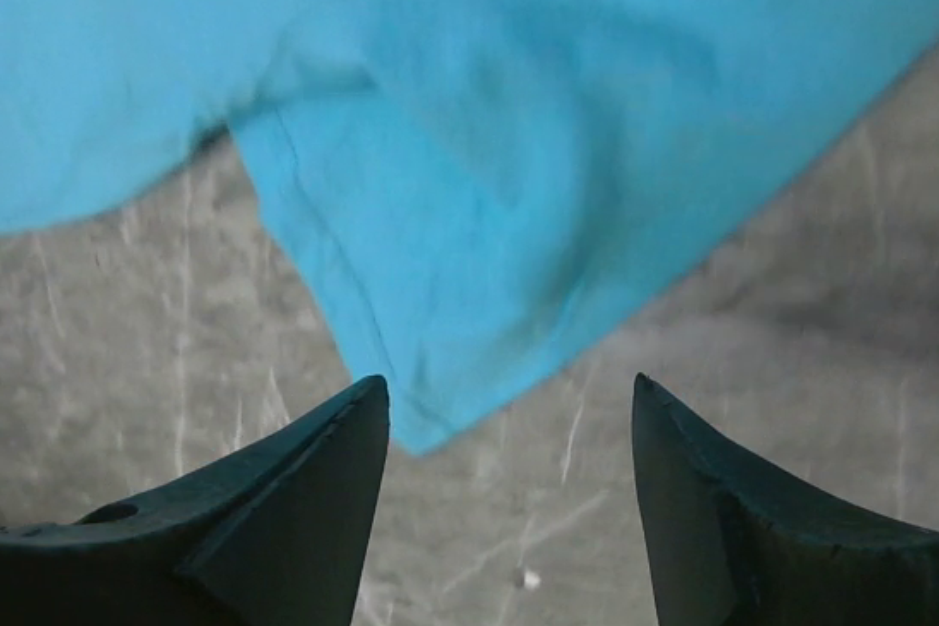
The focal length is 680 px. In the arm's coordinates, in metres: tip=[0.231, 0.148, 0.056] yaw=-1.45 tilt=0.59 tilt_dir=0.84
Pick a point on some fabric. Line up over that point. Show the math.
Fabric: pixel (504, 112)
Where the gripper would land: (581, 311)
Gap right in the picture ≈ -0.018 m
Gap up in the picture ≈ 0.055 m
Picture right, in the arm's axes = (cos(yaw), sin(yaw)) = (cos(-1.45), sin(-1.45)) = (0.121, -0.993)
Picture up, in the arm's axes = (-sin(yaw), cos(yaw)) = (0.993, 0.121)
Move = gap right × picture right + gap up × picture up = -0.018 × (0.121, -0.993) + 0.055 × (0.993, 0.121) = (0.052, 0.025) m
Target = tip + move = (0.231, 0.148) + (0.052, 0.025) = (0.283, 0.173) m
Length of the move = √(0.052² + 0.025²) = 0.058 m
Already lined up (within 0.02 m)? 0.058 ≥ 0.02, so no
